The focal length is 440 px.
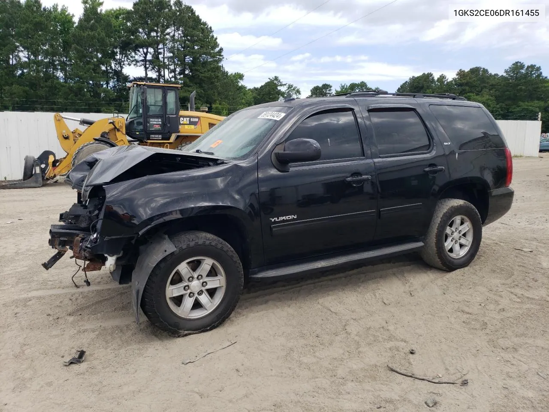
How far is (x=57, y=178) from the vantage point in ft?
48.0

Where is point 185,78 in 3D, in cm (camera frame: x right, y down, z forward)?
(-904, -1298, 4456)

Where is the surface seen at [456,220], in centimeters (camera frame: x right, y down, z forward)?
(210, 17, 502)

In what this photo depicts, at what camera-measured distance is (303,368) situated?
3.18m

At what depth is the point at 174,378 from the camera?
3.08m

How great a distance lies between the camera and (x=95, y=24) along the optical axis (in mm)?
45219

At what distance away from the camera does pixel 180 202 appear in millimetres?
3502

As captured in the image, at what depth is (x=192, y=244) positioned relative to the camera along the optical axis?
3545mm

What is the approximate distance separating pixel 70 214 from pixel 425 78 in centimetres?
7607

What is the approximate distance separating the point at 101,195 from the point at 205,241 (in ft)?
3.55

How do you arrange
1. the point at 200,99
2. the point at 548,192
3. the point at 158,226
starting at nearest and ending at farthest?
the point at 158,226
the point at 548,192
the point at 200,99

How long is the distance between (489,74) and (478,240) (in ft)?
274

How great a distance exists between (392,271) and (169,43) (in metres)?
46.4

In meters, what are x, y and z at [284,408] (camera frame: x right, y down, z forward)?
(0.06, 1.28, 2.75)

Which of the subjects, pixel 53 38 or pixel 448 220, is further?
pixel 53 38

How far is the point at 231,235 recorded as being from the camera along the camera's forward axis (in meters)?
3.98

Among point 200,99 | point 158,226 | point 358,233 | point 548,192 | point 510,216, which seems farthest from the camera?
point 200,99

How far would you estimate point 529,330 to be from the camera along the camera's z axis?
3.68 metres

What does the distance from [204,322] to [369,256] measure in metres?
1.78

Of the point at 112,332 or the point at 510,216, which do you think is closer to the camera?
the point at 112,332

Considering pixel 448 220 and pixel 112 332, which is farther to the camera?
pixel 448 220

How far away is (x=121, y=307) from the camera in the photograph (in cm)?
425

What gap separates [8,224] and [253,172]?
20.3 feet
